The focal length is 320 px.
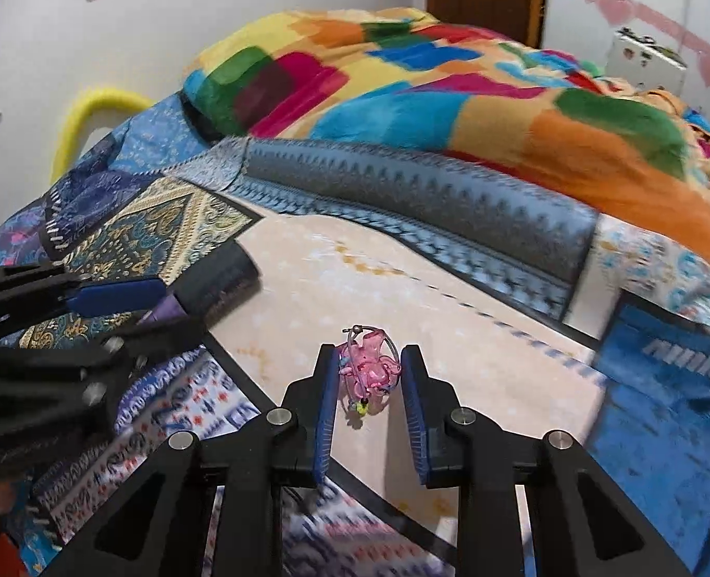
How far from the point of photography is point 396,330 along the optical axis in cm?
15.8

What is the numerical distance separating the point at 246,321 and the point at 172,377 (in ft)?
0.176

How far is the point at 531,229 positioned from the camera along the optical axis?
0.665ft

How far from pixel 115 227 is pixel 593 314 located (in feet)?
1.323

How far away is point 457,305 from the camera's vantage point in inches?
6.39

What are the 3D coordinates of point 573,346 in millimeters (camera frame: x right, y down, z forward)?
(114, 32, 139)

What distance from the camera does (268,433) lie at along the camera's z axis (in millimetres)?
74

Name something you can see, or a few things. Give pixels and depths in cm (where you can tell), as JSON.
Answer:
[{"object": "yellow foam-covered rail", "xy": [81, 106]}, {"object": "small pink trinket", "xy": [367, 369], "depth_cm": 12.3}, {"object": "tube", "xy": [218, 275], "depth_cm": 15.7}]

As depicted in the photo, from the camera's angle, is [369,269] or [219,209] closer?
[369,269]

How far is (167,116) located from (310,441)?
61.0 centimetres

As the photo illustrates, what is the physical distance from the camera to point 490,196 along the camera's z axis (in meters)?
0.217

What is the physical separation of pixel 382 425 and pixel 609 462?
0.379 feet

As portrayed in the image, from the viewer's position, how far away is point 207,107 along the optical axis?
17.31 inches

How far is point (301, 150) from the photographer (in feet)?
1.112

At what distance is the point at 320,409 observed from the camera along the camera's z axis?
8.7 cm

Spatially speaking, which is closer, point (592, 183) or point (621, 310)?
point (621, 310)

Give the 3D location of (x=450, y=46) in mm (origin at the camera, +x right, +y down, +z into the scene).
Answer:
(167, -427, 431)

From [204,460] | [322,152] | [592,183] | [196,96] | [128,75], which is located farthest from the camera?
[128,75]
